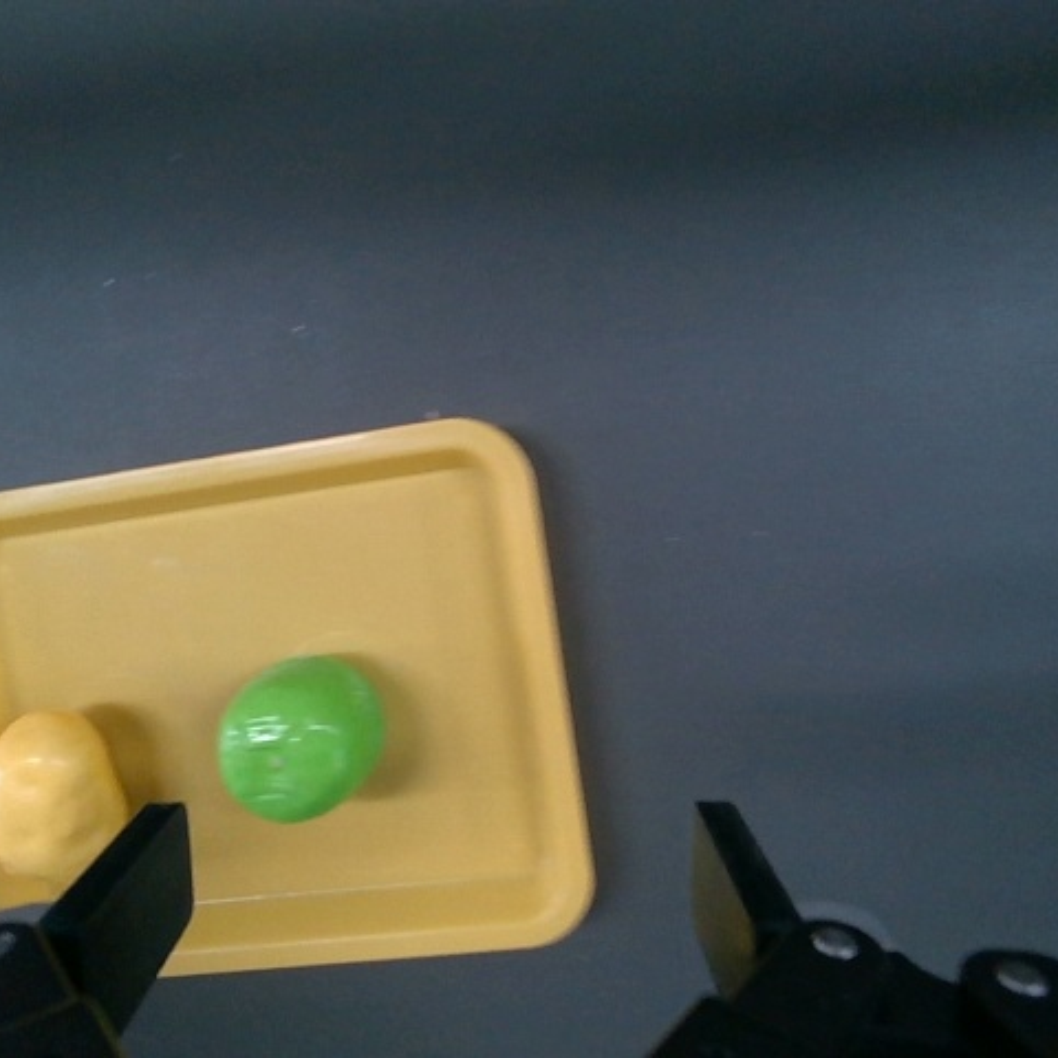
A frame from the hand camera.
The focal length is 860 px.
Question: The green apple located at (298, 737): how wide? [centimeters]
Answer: Approx. 8.4cm

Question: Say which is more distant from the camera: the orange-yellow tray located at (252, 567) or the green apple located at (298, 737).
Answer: The orange-yellow tray

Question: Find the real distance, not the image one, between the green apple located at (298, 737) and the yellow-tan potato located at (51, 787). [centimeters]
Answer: Approx. 13.2cm

